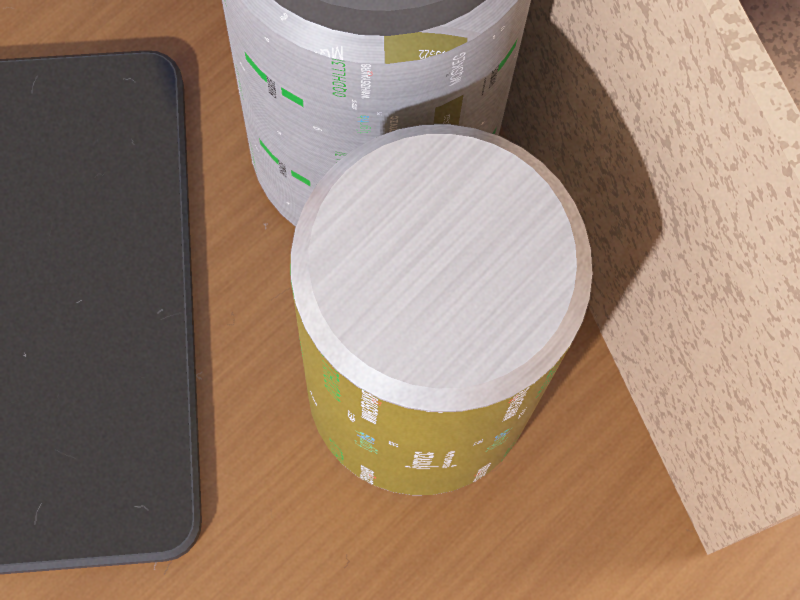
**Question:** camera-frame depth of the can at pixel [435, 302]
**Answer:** 30.0 cm.

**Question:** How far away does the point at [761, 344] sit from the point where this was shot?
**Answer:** 30.7 cm.

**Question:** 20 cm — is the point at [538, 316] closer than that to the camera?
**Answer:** No.

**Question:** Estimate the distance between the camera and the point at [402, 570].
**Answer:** 40.4 cm.

